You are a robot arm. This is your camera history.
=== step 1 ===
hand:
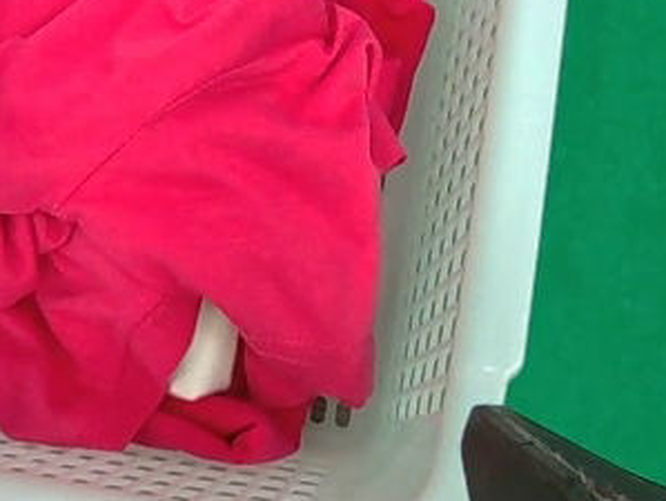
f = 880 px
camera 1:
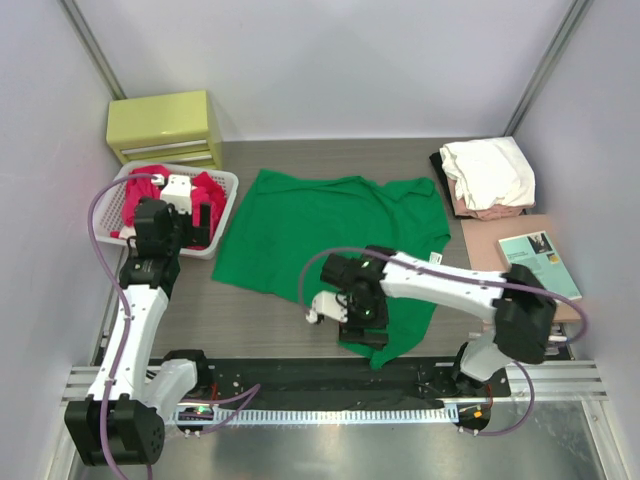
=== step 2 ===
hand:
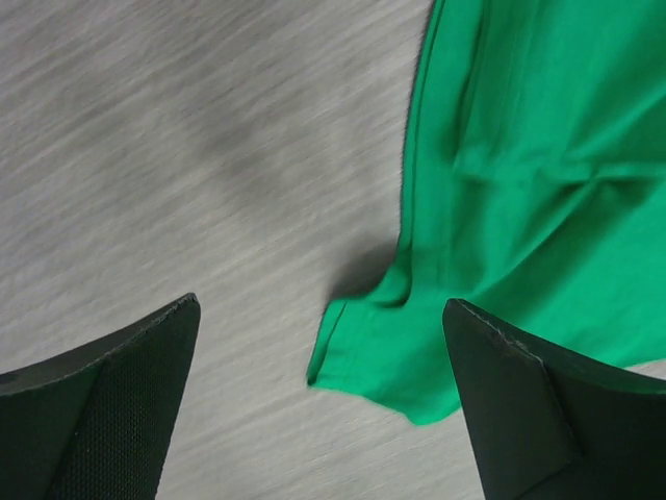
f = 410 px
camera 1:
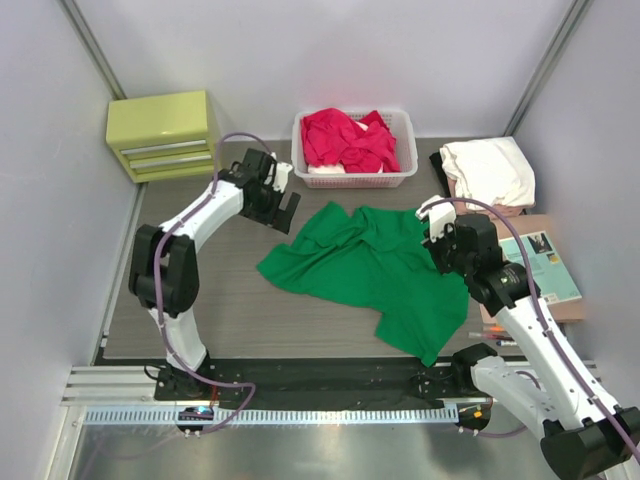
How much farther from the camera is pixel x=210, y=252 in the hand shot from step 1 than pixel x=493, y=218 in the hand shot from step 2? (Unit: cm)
5.4
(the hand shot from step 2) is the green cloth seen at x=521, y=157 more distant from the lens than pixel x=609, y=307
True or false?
False.
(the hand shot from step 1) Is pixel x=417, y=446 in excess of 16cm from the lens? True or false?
True.
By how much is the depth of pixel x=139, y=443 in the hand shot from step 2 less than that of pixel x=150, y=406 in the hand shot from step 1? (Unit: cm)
18.8
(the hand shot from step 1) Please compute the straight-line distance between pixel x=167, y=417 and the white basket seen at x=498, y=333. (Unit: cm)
11.9
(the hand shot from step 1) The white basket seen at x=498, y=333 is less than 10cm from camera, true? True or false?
False.
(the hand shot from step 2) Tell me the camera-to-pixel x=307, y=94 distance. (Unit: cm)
19.1
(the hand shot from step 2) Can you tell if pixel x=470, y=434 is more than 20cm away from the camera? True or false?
False.
